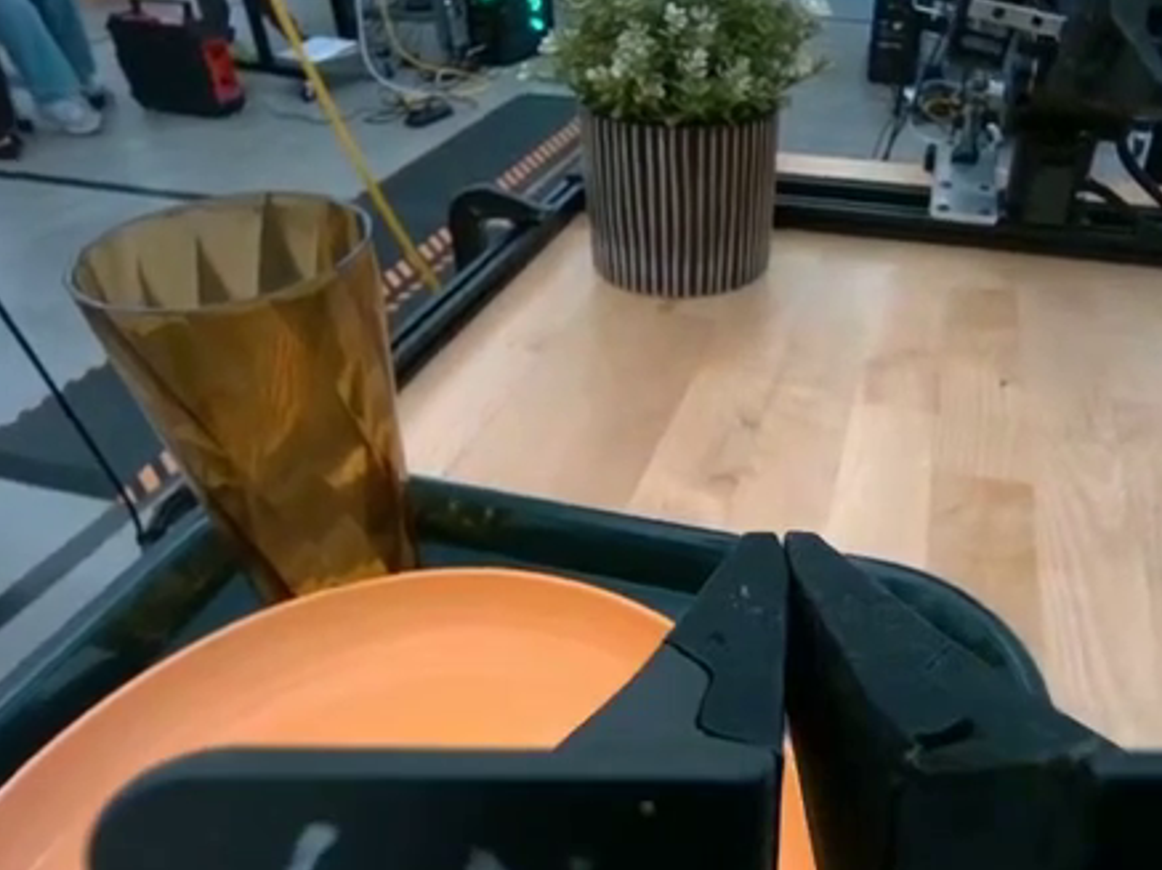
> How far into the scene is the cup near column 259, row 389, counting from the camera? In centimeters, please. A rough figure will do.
It's 26 centimeters away.
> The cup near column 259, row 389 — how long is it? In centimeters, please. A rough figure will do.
About 14 centimeters.
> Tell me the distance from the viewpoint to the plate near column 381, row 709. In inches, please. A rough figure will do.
I'd say 12 inches.
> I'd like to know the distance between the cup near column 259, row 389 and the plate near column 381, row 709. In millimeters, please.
Estimated: 119 millimeters.
